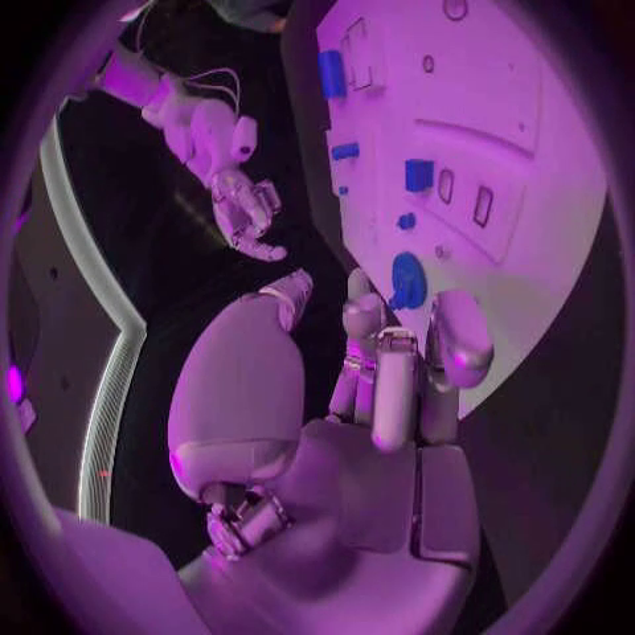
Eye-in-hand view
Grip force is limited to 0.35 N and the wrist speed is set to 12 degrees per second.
**Judge whether the surface at (x=443, y=214) lies more than 30cm away from the camera. Answer yes or no.**
no

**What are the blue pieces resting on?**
They are on a pale, smooth panel that has outlined shapes and slots in it.

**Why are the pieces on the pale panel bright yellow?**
They aren't yellow; they're blue.

**Estimate depth: the surface at (x=427, y=211). Answer in cm. Tell me briefly.**
The camera is 14.8cm from the surface at (x=427, y=211).

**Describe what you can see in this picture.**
A jointed robot hand fills the lower part of a round, fisheye-like view, and a second robot arm and hand are at the upper left. At the right is a pale panel with several blue pieces and some outlined shapes on it. The scene has a strong purple tint and a dark background.

**i need the depth for the point located at (x=406, y=282)
Answer in cm. Tell me briefly.**
Somewhere near 20.8cm.

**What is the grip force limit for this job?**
The grip force limit is 0.35 N.

